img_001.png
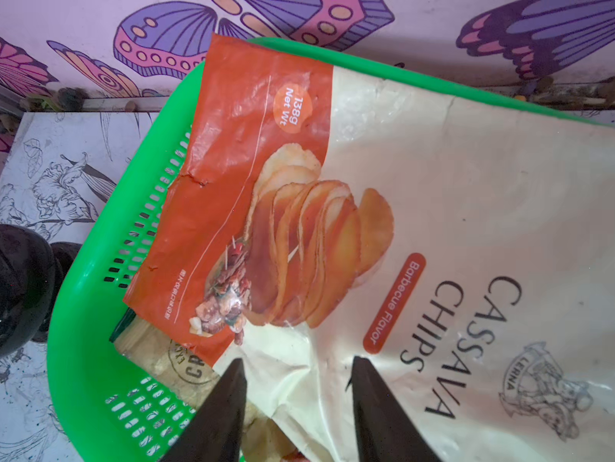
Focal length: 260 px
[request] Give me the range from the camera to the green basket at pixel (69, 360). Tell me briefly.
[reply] Close to 161 mm.
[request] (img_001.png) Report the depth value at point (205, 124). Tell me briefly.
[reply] Maybe 158 mm.
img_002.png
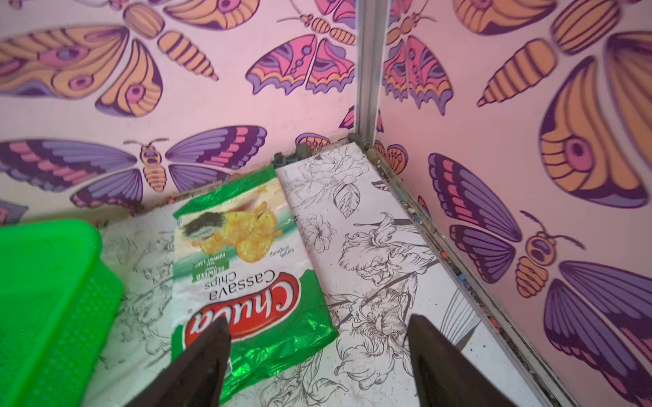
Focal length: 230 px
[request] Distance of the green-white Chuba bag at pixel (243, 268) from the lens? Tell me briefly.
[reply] I'd estimate 322 mm.
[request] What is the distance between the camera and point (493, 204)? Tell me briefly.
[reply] 264 mm, roughly.
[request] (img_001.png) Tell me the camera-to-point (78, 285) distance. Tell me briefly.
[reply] Approximately 166 mm.
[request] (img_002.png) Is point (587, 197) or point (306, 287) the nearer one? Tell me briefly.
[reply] Point (587, 197) is the nearer one.
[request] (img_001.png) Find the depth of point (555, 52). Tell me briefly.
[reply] Maybe 204 mm.
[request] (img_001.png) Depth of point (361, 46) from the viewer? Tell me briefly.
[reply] Its depth is about 224 mm.
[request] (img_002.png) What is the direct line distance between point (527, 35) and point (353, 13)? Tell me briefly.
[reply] About 243 mm, straight-line.
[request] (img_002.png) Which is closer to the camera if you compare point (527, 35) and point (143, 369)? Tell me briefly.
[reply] Looks like point (527, 35).
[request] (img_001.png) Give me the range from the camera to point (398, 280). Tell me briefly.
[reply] About 130 mm from the camera.
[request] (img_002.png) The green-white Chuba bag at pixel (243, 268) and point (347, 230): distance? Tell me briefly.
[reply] They're about 157 mm apart.
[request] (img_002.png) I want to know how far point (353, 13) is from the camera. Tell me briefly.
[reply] Close to 346 mm.
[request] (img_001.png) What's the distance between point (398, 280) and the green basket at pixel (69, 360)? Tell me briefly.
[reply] Looks like 206 mm.
